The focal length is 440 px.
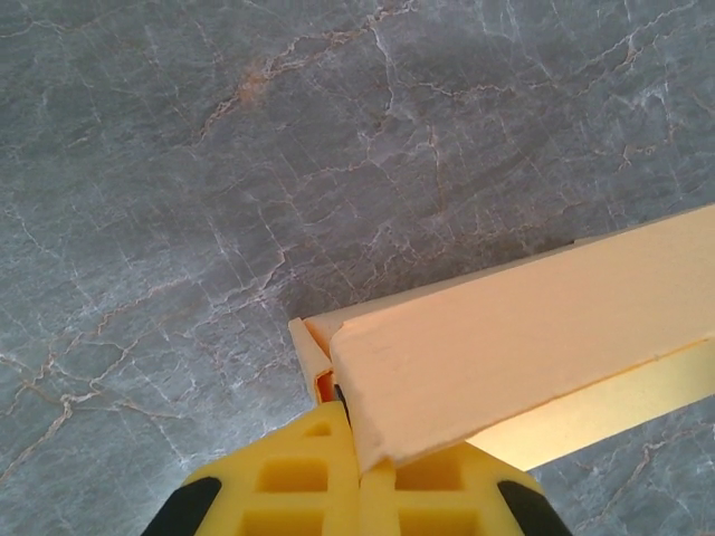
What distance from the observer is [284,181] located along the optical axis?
0.193 meters

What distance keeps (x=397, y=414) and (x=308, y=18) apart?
0.181m

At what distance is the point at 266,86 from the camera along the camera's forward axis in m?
0.190

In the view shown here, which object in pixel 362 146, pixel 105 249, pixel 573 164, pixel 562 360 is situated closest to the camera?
pixel 562 360

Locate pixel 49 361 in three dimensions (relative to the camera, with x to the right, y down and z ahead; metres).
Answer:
(-0.122, 0.037, 0.176)

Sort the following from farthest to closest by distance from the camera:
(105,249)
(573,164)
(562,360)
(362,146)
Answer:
(573,164) > (362,146) > (105,249) > (562,360)

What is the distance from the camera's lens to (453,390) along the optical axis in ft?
0.256

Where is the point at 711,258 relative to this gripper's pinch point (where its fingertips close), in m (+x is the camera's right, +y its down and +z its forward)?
(0.085, -0.037, 0.011)

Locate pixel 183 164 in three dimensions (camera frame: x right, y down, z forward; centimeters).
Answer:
(-7.1, -4.4, 18.4)

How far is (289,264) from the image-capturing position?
19.5 centimetres

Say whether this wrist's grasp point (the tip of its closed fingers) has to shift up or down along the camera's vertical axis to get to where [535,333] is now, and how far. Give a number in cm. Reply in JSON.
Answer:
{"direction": "up", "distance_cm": 2.2}

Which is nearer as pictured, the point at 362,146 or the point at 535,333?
the point at 535,333

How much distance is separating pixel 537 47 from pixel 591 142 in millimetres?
56

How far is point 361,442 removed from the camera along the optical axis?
0.240ft

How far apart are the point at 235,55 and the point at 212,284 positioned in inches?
3.87

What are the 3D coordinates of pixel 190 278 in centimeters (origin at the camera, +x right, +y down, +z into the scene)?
(-6.9, 0.4, 18.6)

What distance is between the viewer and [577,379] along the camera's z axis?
7.9 centimetres

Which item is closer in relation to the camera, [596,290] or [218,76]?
[596,290]

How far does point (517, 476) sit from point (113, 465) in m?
0.179

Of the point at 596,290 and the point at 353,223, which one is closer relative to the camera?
the point at 596,290

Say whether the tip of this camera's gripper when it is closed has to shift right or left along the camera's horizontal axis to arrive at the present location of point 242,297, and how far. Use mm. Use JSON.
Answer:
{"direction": "left", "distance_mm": 49}

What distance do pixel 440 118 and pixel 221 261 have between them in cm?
12.1

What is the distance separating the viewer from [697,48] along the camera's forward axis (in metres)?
0.238

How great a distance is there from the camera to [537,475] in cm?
22.7

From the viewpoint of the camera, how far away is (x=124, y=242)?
0.180m

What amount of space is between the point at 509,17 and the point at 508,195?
0.087 metres

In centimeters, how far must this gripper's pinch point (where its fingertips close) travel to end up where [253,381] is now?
11.1
